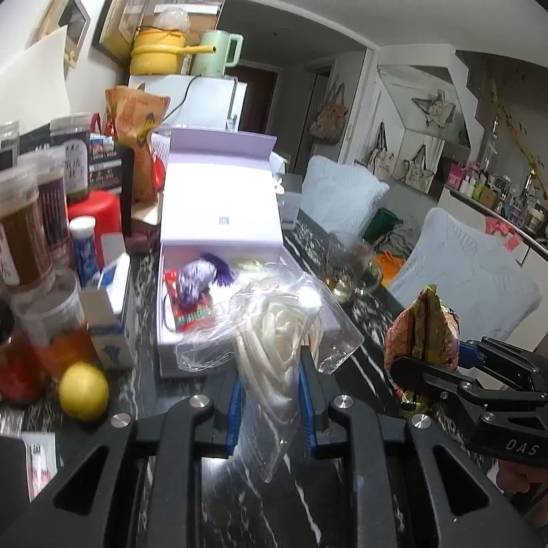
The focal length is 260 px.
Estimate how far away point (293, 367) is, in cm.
10.5
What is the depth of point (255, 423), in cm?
10.7
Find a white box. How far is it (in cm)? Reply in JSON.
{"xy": [221, 209], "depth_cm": 45.7}
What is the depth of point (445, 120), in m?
1.832
